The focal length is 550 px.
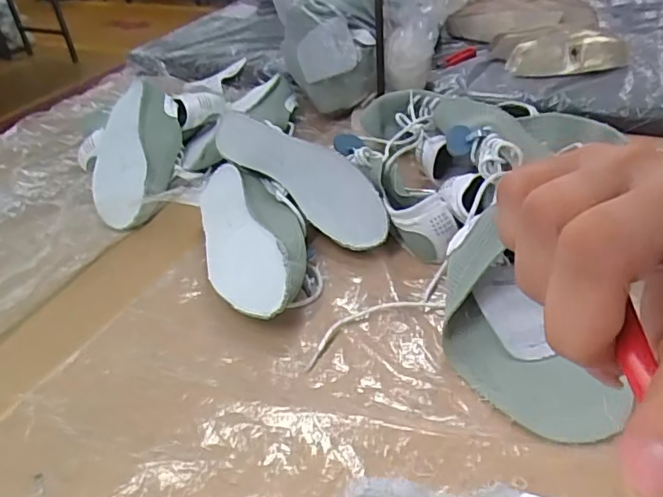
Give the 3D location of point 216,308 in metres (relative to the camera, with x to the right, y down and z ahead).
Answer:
(-0.111, 0.058, 0.535)

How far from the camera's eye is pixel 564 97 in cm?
76.7

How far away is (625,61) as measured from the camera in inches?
32.83

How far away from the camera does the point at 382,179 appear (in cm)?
60.5

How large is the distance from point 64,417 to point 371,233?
1.056 feet

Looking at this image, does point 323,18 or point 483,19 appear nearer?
point 323,18

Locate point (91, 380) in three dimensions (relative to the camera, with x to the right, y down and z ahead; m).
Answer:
(-0.208, 0.115, 0.479)

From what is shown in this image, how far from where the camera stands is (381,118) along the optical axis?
73.5 cm

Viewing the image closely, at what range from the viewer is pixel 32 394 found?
472 mm

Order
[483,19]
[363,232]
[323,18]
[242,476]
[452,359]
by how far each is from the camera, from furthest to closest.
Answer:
[483,19], [323,18], [363,232], [452,359], [242,476]

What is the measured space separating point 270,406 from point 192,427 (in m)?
0.06

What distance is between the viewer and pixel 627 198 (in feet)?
0.46

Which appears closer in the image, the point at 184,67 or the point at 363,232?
the point at 363,232

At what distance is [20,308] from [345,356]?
1.110ft

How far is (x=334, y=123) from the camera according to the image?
32.48 inches

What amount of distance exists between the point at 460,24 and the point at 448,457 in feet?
2.75

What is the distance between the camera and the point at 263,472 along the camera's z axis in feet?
1.31

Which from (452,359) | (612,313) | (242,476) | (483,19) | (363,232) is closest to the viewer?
(612,313)

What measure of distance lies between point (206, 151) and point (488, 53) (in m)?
0.51

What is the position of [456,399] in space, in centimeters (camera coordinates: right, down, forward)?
(9.8, 11.9, 43.3)

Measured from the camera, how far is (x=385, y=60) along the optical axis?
802 millimetres

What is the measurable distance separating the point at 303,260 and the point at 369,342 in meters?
0.10
